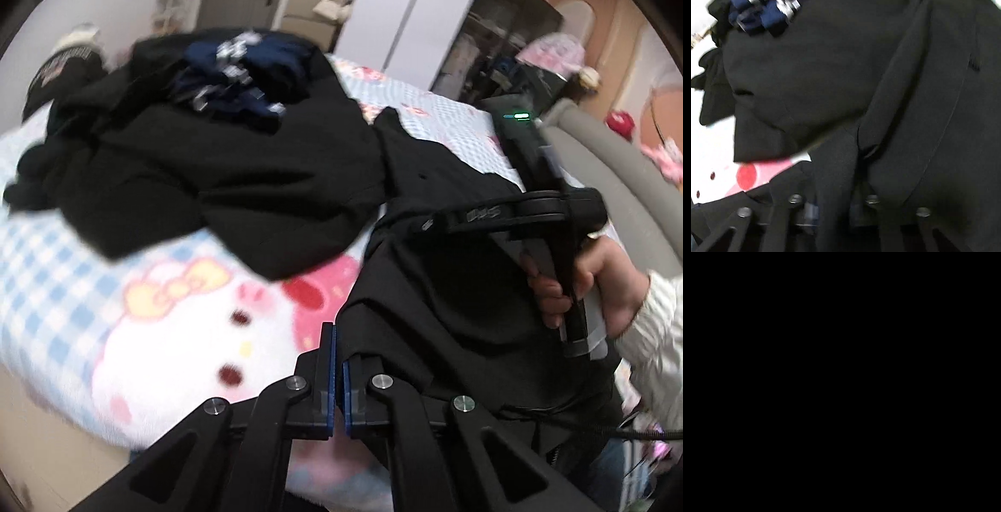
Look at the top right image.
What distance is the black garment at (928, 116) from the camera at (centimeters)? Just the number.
11.2
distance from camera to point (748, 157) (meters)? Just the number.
0.154
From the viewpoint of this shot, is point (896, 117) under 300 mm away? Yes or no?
yes
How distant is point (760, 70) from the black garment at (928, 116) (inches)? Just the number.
6.2
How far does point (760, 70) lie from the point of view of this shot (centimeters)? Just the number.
14.5
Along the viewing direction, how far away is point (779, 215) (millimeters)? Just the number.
64
